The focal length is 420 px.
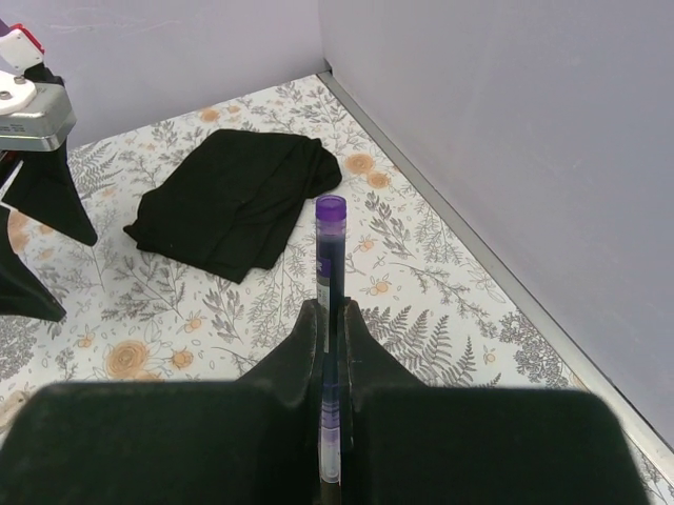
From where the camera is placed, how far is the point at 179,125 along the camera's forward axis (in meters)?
0.62

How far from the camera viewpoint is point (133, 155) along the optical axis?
1.921 ft

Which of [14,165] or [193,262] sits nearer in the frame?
[14,165]

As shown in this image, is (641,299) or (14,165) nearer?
(14,165)

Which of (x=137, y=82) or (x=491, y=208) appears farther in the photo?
(x=137, y=82)

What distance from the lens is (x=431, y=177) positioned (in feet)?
1.76

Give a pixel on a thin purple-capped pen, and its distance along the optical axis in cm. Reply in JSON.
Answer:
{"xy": [329, 225], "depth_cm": 12.6}

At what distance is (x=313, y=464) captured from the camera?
60 millimetres

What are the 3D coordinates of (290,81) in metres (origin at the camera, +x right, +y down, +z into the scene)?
(-0.078, -0.289, 0.679)

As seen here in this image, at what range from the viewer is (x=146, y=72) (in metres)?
0.61

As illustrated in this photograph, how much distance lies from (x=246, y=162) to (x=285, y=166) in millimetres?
52

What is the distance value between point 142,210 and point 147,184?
69 millimetres

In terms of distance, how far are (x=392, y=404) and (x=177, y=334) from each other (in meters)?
0.42

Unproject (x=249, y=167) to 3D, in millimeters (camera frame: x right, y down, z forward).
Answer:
(-112, -113, 523)

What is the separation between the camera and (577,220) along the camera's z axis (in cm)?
35.3

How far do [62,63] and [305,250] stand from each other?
0.44 meters

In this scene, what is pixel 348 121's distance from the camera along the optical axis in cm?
60.5

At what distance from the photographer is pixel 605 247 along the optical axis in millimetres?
338
